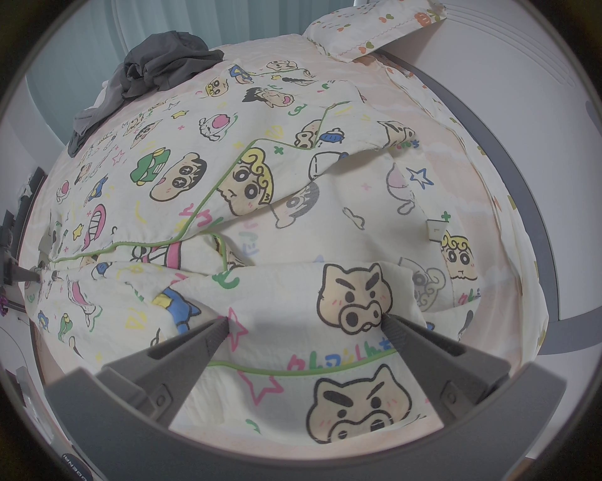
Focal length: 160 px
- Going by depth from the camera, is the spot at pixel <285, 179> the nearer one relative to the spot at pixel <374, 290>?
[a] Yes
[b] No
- b
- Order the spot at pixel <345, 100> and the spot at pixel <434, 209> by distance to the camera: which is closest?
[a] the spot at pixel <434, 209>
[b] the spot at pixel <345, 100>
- a
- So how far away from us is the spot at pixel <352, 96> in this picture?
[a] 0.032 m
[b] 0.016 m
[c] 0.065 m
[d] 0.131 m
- d
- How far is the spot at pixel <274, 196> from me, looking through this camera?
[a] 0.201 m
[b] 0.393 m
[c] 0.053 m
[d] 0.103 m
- d
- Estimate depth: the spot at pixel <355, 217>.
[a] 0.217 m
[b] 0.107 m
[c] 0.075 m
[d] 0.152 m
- b
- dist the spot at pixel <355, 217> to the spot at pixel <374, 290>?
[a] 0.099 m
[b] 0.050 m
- b
